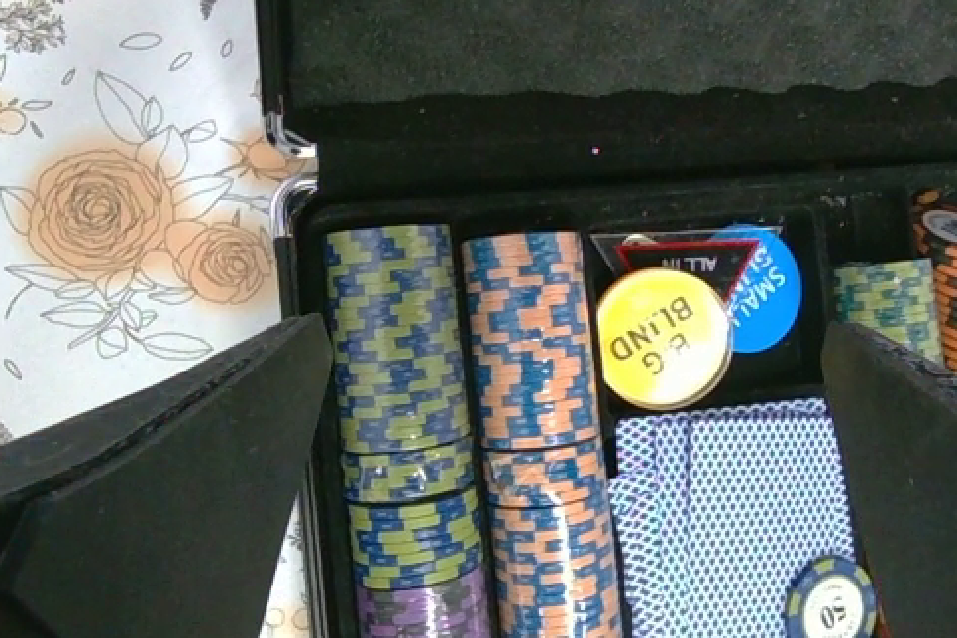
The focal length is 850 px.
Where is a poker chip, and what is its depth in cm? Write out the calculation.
Position in the image: (664, 323)
Opposite edges: (665, 268), (665, 409)
Apparent size = 409 - 268 = 141 px
Physical size: about 5.1 cm
Depth = focal length * physical size / apparent size = 850 * 5.1 / 141 = 30.7 cm
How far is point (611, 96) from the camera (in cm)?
28.6
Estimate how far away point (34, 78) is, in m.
0.265
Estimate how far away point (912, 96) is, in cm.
33.0
